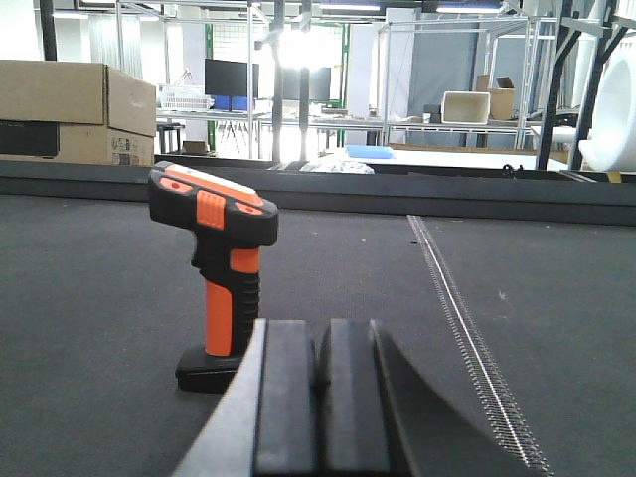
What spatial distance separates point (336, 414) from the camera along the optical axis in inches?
3.41

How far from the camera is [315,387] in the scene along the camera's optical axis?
0.305ft

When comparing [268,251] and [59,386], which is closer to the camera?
[59,386]

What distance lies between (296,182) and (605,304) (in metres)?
0.617

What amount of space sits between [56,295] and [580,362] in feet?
1.901

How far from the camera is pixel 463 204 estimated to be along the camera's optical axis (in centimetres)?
102.6

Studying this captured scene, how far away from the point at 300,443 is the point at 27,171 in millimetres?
1199

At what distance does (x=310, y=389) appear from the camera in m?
0.092

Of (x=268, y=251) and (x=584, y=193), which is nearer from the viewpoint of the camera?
(x=268, y=251)

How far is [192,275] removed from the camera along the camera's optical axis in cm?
66.9

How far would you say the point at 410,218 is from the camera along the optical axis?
1.008 meters

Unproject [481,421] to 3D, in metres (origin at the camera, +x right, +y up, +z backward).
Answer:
(0.128, -0.155, -0.386)

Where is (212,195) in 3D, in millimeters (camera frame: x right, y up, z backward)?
(-79, 20, -373)

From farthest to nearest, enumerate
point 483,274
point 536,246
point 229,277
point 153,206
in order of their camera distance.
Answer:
1. point 536,246
2. point 483,274
3. point 229,277
4. point 153,206

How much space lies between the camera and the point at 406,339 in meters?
0.516

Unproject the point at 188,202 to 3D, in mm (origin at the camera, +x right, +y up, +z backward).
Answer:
(-95, 15, -366)

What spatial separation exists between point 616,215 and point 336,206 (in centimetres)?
56.6

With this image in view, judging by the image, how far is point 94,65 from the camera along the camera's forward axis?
41.42 inches

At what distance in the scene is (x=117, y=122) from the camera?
1.131 meters

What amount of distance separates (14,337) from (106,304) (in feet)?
0.332

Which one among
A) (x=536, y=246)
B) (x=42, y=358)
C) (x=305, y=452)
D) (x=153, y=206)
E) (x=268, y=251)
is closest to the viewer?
(x=305, y=452)

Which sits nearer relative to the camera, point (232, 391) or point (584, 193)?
point (232, 391)

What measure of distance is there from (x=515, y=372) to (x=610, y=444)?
0.338ft
